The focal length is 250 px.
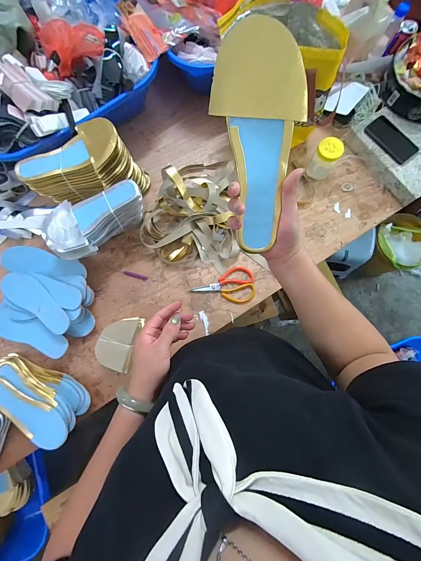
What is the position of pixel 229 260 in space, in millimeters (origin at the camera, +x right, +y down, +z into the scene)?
(60, -61, 765)

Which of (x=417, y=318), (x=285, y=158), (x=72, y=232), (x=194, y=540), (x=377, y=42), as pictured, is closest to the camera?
(x=194, y=540)

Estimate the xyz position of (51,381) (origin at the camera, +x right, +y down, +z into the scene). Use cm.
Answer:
(-43.0, 27.3, 66.9)

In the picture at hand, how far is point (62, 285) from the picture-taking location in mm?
654

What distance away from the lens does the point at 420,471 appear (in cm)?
15.1

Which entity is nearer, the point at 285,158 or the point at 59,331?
the point at 285,158

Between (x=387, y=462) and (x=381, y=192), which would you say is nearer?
(x=387, y=462)

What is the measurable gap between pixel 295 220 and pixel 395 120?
772 millimetres

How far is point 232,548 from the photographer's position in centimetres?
16.0

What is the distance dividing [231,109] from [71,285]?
0.569m

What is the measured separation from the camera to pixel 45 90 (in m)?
0.643

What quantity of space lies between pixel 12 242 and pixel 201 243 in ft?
1.961

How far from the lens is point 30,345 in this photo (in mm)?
686

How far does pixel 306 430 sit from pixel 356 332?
9.09 inches

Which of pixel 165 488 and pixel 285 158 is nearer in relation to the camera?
pixel 165 488

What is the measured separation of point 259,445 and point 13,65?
0.995 meters

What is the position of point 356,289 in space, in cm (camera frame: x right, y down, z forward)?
(86.9, 5.1, 146.7)

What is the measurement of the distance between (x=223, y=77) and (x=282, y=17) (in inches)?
24.51

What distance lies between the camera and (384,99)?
0.805 metres

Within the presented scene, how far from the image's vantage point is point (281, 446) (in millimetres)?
182

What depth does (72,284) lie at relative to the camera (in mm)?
652

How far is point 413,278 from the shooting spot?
57.27 inches

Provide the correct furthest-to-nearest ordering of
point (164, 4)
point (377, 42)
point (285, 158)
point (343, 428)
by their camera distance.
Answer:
1. point (377, 42)
2. point (164, 4)
3. point (285, 158)
4. point (343, 428)
